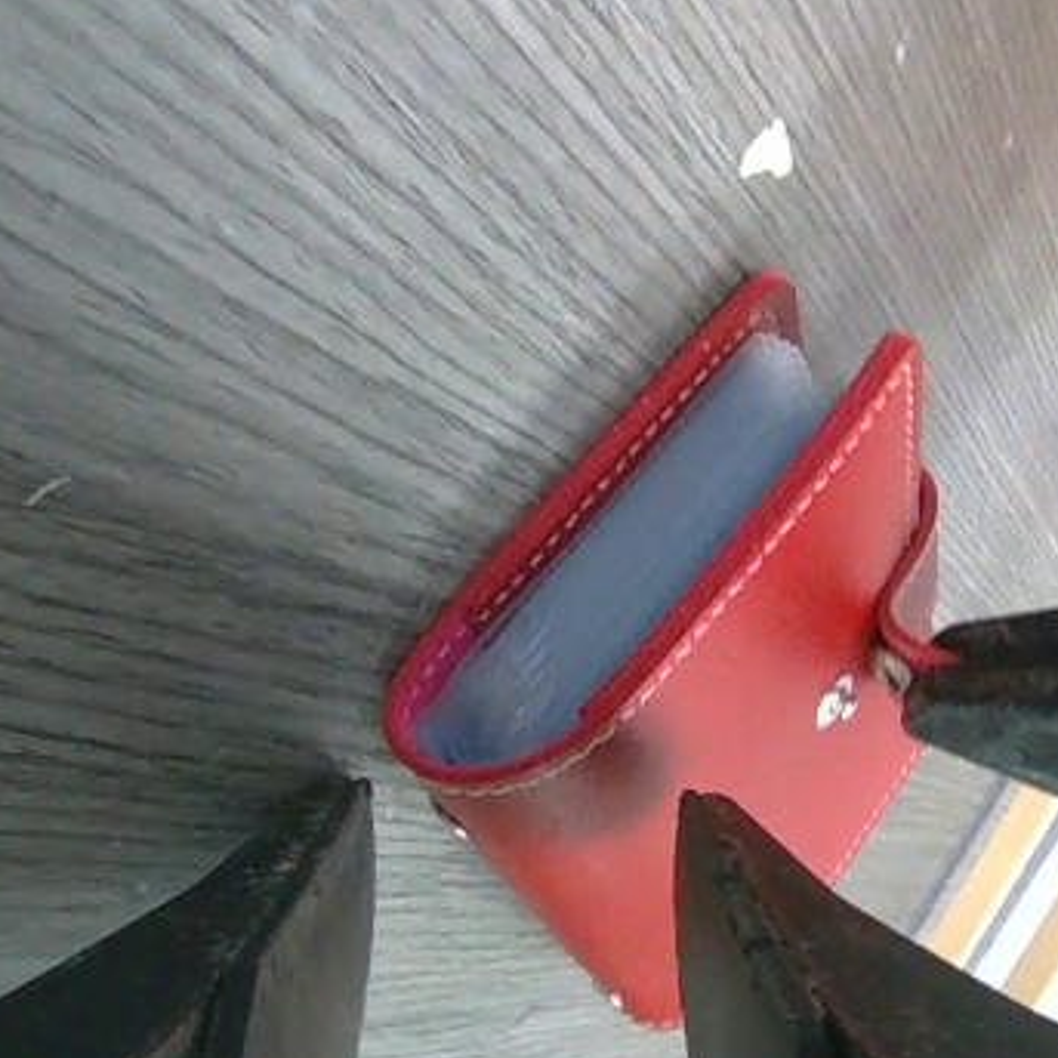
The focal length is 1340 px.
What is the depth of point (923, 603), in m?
0.188
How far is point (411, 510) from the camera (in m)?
0.135
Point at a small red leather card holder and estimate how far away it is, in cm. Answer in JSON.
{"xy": [744, 710], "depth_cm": 16.4}
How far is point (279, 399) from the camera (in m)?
0.114
